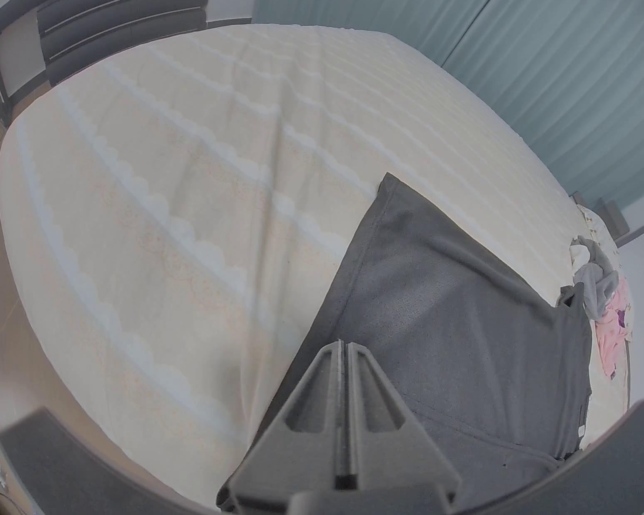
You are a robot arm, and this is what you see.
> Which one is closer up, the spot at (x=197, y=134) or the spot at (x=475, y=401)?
Pretty sure it's the spot at (x=475, y=401).
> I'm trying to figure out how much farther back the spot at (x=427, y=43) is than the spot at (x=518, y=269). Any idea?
That's about 58.7 centimeters.
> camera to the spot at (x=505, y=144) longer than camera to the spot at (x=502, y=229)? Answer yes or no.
yes
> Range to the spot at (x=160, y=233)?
Approximately 13.6 centimeters.
